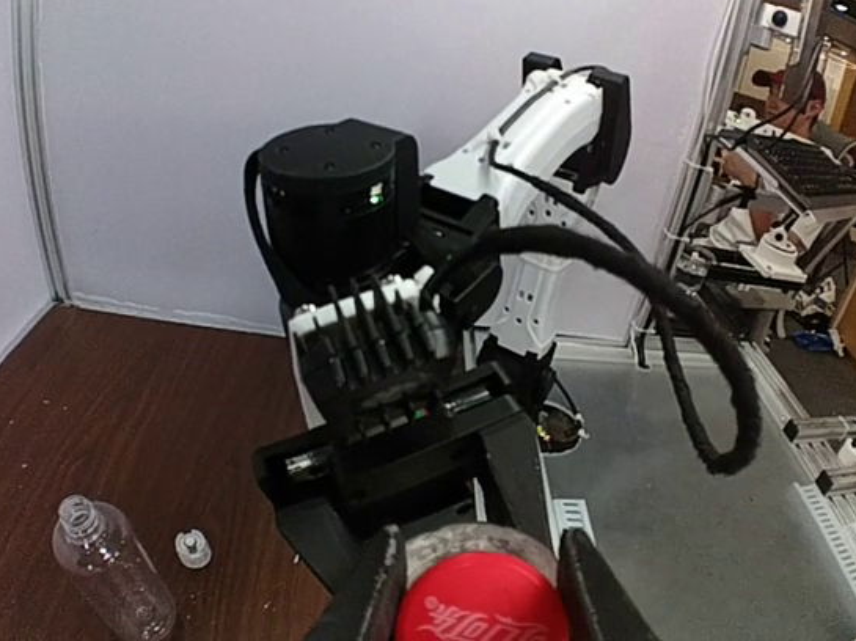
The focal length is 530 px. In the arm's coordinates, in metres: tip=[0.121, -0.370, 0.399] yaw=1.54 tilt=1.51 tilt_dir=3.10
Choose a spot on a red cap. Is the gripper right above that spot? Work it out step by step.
Red cap: pixel (478, 594)
Where the gripper would land: (481, 553)
Offset right in the picture: about -0.002 m
Offset up in the picture: about -0.013 m
Picture right, in the arm's axes = (cos(yaw), sin(yaw)) = (cos(1.54), sin(1.54)) = (0.031, 1.000)
Picture up, in the arm's axes = (-sin(yaw), cos(yaw)) = (-1.000, 0.031)
Move = offset right * picture right + offset up * picture up = -0.002 * (0.031, 1.000) + (-0.013) * (-1.000, 0.031) = (0.013, -0.002) m
New position = tip + move = (0.121, -0.370) + (0.013, -0.002) = (0.134, -0.372) m
Length of the move = sqrt(0.013^2 + (-0.002)^2) = 0.013 m
Lined up (within 0.02 m)? 0.013 < 0.02, so yes
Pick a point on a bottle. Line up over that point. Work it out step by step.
Bottle: pixel (96, 547)
Where the gripper would land: (481, 553)
Offset right in the picture: about -0.239 m
Offset up in the picture: about 0.094 m
Picture right, in the arm's axes = (cos(yaw), sin(yaw)) = (cos(1.54), sin(1.54)) = (0.031, 1.000)
Picture up, in the arm's axes = (-sin(yaw), cos(yaw)) = (-1.000, 0.031)
Move = offset right * picture right + offset up * picture up = -0.239 * (0.031, 1.000) + 0.094 * (-1.000, 0.031) = (-0.101, -0.236) m
New position = tip + move = (0.121, -0.370) + (-0.101, -0.236) = (0.020, -0.606) m
Length of the move = sqrt((-0.101)^2 + (-0.236)^2) = 0.257 m
Lined up to begin with (within 0.02 m)? 0.257 >= 0.02, so no
